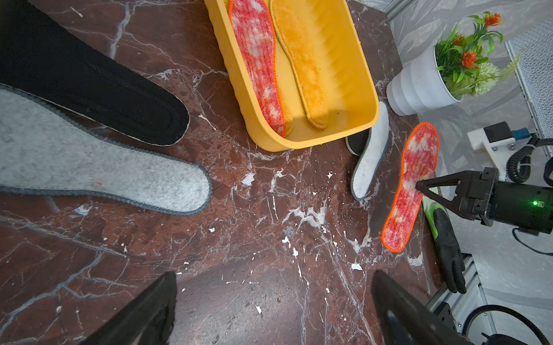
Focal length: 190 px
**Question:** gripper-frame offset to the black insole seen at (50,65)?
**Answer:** Left: 0.217 m / up: 0.089 m / forward: 0.148 m.

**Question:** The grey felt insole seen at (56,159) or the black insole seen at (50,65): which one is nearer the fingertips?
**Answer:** The grey felt insole.

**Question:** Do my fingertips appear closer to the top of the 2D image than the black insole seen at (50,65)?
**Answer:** No.

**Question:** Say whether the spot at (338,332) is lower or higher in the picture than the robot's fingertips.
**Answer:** Lower.

